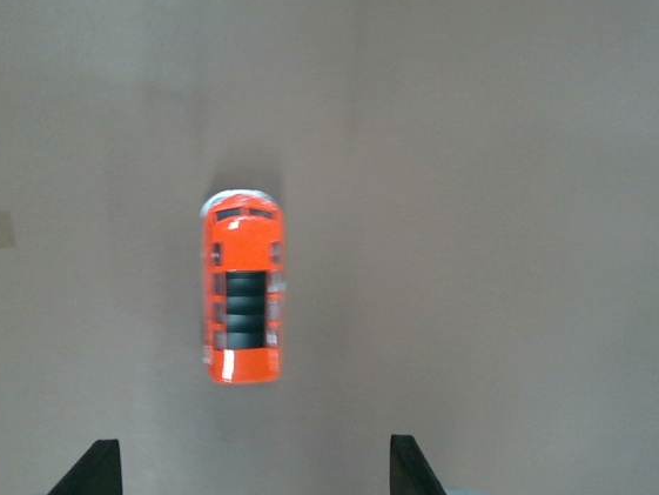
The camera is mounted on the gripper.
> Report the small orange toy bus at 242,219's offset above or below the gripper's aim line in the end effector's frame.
Up by 0.085 meters
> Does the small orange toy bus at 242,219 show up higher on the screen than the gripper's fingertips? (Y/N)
Y
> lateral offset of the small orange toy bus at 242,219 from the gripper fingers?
Left by 0.016 meters
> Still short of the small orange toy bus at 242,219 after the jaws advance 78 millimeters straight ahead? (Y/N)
Y
